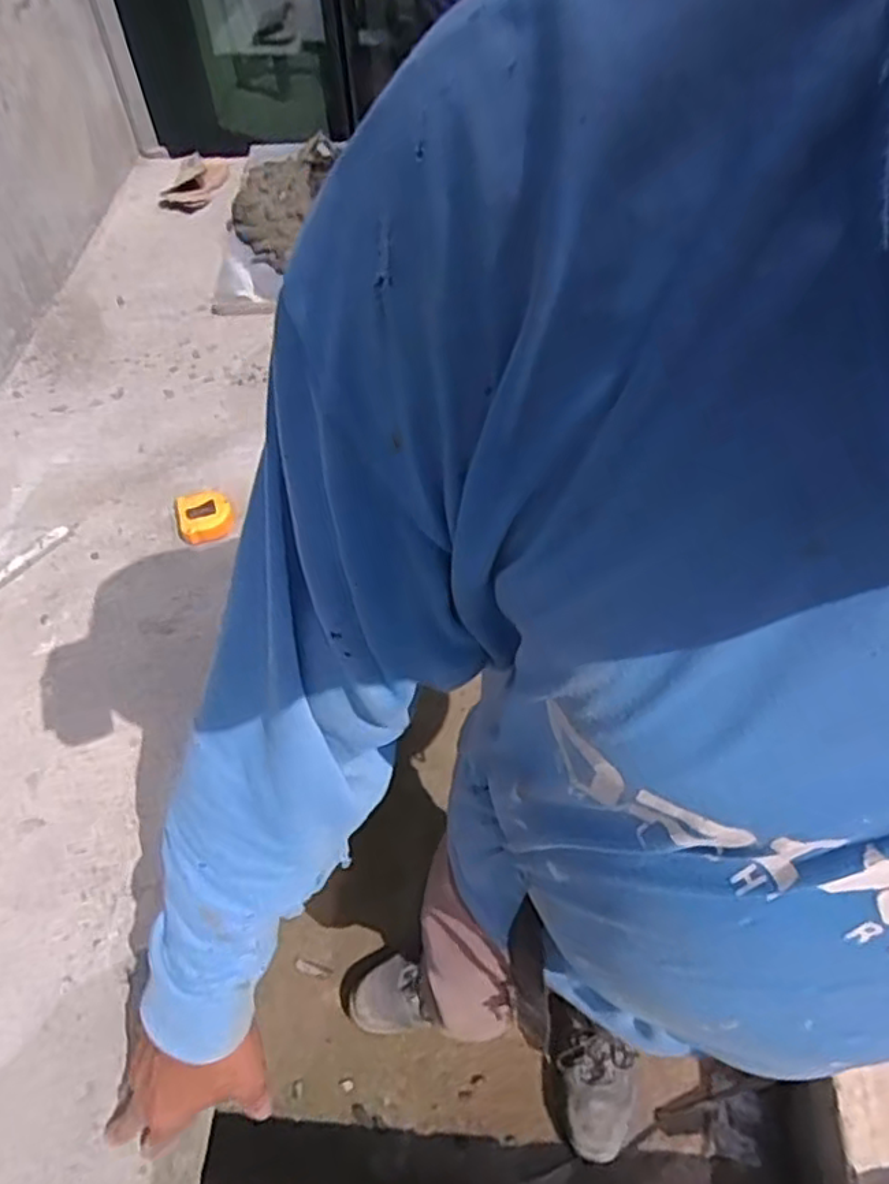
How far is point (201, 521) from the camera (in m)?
0.858
